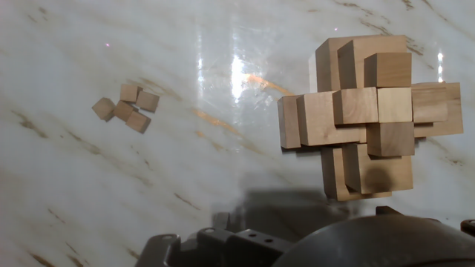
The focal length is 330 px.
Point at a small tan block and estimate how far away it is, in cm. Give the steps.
Position in the image: (102, 107)
Edges: (97, 116), (112, 101)
Apparent span = √((112 - 97)² + (116 - 101)²) = 21 px
Physical span ≈ 2.5 cm
Distance from the camera = focal length · physical span / apparent span = 330 · 2.5 / 21 = 39.3 cm
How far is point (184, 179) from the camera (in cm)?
42.9
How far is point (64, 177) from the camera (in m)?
0.429
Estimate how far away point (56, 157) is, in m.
0.428
